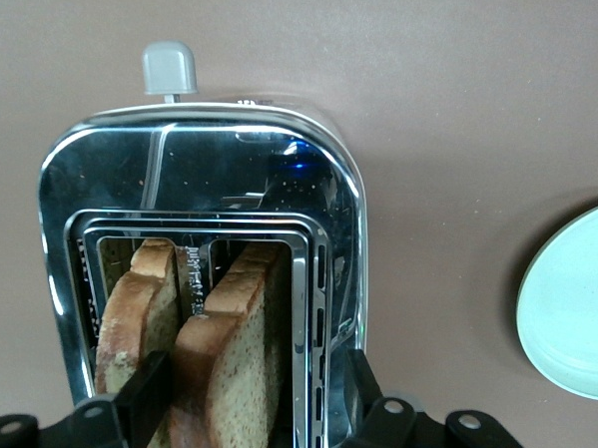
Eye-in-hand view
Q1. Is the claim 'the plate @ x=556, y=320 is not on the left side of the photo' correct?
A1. yes

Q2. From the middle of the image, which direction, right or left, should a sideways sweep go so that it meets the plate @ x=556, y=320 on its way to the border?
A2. right

